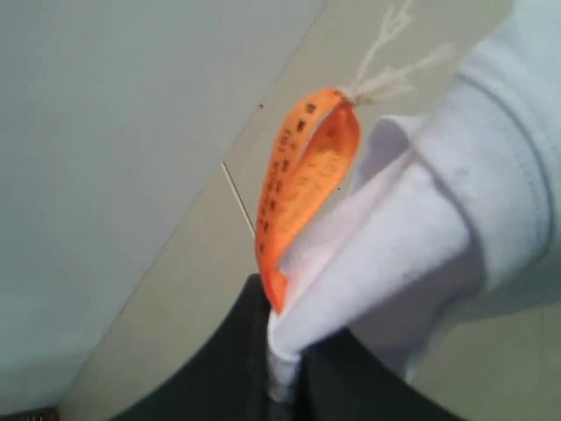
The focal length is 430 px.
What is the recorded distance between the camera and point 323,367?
7.3 centimetres

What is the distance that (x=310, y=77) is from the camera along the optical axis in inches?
23.12

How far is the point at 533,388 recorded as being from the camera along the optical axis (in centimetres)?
35.3

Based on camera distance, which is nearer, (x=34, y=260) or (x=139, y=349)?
(x=34, y=260)

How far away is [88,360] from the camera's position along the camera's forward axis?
1071mm

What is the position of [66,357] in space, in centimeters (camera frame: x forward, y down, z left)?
(101.0, 38.5, 49.2)

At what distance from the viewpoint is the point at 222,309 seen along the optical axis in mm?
683

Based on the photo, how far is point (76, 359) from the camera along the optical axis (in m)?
1.034

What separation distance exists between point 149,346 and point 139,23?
24.74 inches

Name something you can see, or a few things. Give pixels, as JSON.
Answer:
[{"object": "orange neck tag", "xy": [302, 184]}, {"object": "ribbed collar", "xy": [504, 149]}]

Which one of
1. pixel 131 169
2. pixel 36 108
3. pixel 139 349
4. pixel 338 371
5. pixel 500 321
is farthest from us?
pixel 139 349

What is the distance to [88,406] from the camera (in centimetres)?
105.6

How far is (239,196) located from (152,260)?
0.914ft

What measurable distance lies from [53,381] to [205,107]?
2.893 feet

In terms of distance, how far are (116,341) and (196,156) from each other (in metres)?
0.541

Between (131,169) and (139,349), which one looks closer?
(131,169)

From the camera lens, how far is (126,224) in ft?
2.398

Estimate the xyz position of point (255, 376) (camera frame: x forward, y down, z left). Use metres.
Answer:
(0.070, 0.030, 0.004)
